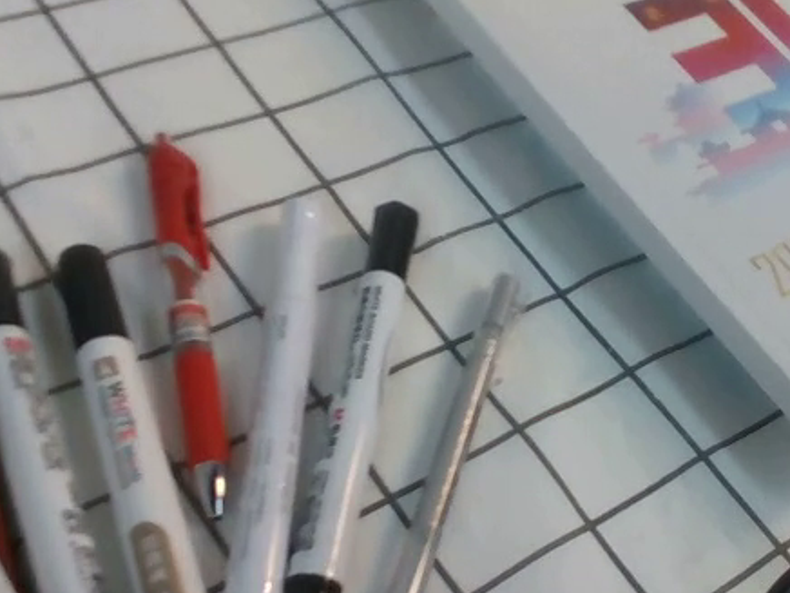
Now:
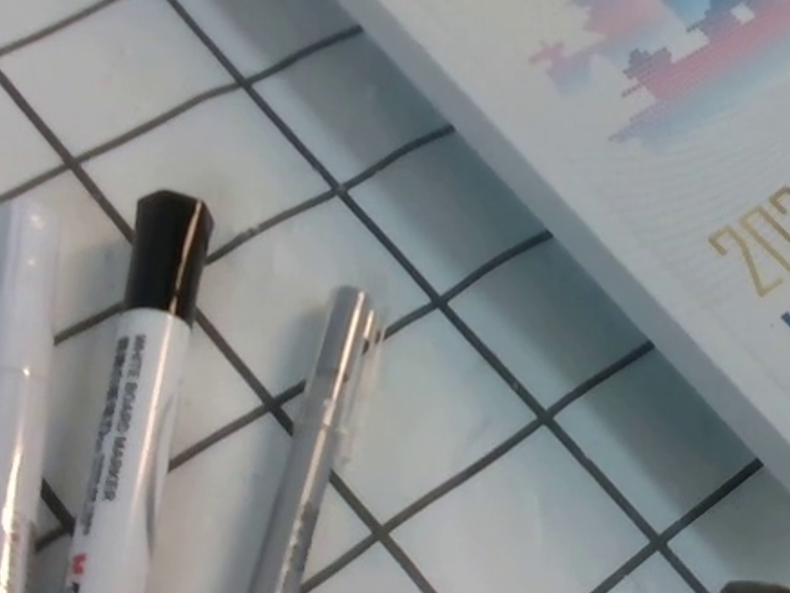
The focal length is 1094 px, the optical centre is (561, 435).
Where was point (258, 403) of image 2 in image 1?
[441, 343]
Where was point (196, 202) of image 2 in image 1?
[414, 210]
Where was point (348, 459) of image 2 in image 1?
[500, 381]
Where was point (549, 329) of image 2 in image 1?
[635, 317]
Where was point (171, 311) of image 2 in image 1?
[397, 274]
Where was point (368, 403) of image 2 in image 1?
[513, 350]
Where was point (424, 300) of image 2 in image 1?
[551, 291]
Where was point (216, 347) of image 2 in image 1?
[416, 306]
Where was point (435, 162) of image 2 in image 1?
[564, 206]
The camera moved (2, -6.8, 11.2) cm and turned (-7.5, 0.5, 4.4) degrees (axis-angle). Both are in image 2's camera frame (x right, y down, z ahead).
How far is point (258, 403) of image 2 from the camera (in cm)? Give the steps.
Same point in image 1: (441, 343)
Lens distortion: small
Without the rotation = (441, 343) rotated by (7.5, -0.5, -4.4) degrees = (416, 206)
Disparity in y = 206 - 403 = -197 px
Pixels from centre = 206 - 435 = -229 px
Depth = (focal length * move down - pixels from centre * move ahead) / disparity = (1094 * (-6.8) - (-229) * 11.2) / (-197) = (-7439.2 - (-2564.8)) / (-197) = -4874.4 / (-197) = 24.7 cm
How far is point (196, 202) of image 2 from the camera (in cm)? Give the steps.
Same point in image 1: (414, 210)
Lens distortion: small
Without the rotation = (414, 210) rotated by (7.5, -0.5, -4.4) degrees = (376, 68)
Disparity in x = 376 - 196 = 180 px
Pixels from centre = 376 - 561 = -185 px
Depth = (focal length * move right - pixels from centre * move ahead) / disparity = (1094 * 2 - (-185) * 11.2) / 180 = (2188 - (-2072)) / 180 = 4260 / 180 = 23.7 cm
